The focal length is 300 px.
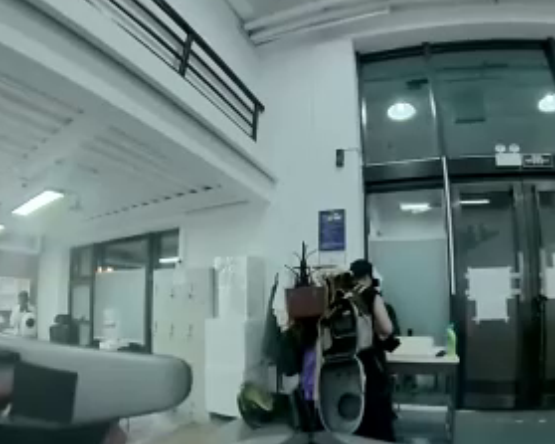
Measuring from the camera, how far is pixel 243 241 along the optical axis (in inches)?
133.79

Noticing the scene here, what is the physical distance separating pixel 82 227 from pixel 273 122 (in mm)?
3581

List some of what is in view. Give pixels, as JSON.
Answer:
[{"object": "glass doors", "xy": [510, 279]}]

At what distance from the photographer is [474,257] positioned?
2.659 metres

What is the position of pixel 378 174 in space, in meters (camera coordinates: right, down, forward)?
(1.092, -0.546, 3.223)

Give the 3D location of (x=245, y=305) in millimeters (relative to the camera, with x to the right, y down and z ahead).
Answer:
(-317, 797, 2835)

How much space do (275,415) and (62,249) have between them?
4479 mm

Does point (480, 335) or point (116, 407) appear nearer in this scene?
point (116, 407)

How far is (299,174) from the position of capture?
3342mm

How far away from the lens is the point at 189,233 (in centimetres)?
377.6

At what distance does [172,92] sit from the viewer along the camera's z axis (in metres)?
2.208

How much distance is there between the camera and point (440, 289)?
2695 mm

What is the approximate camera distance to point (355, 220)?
2945 mm

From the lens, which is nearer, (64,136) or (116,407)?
(116,407)

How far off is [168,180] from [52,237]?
2835 mm

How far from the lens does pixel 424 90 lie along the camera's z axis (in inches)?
131.31

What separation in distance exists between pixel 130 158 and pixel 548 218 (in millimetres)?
4179

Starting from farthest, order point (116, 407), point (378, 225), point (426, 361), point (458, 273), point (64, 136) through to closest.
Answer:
1. point (378, 225)
2. point (458, 273)
3. point (64, 136)
4. point (426, 361)
5. point (116, 407)
